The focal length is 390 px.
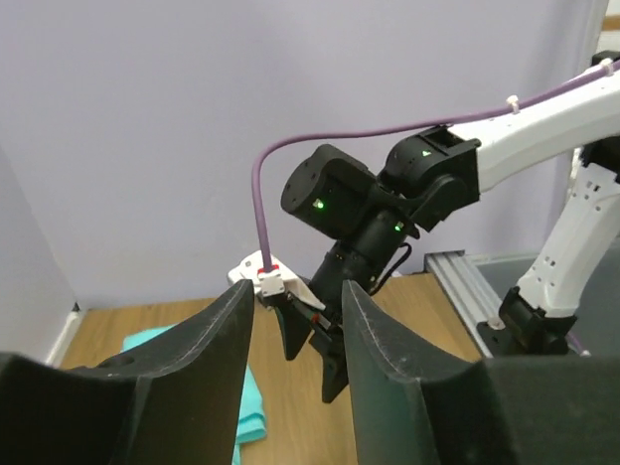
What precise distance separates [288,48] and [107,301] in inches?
24.56

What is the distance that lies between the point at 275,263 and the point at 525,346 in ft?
1.337

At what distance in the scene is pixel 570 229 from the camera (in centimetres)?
46.6

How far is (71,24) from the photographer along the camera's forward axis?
57.9 cm

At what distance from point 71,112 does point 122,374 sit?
27.90 inches

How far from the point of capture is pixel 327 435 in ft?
1.735

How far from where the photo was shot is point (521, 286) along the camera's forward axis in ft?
1.793

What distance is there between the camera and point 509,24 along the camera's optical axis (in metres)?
0.640

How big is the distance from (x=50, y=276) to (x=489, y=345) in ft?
2.610

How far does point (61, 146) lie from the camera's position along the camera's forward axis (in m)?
0.657

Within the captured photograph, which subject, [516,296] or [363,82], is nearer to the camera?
[516,296]

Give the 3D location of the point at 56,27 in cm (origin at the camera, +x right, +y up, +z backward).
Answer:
(-37.5, 30.3, -57.8)

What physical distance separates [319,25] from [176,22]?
21.9cm

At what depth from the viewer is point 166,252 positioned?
0.780 meters

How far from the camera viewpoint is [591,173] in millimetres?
440

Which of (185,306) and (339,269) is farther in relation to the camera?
(185,306)

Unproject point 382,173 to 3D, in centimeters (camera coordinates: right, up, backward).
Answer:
(7.3, 6.0, -39.5)

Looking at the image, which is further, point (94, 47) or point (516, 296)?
point (94, 47)

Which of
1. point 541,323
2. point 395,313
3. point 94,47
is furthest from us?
point 395,313

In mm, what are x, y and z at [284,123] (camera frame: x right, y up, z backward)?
(-44, 189, -681)

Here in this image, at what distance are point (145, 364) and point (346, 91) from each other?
658 mm

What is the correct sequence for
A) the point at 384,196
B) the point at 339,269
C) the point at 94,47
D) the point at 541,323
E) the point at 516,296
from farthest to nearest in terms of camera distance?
the point at 94,47, the point at 516,296, the point at 541,323, the point at 339,269, the point at 384,196

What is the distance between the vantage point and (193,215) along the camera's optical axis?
0.747 metres
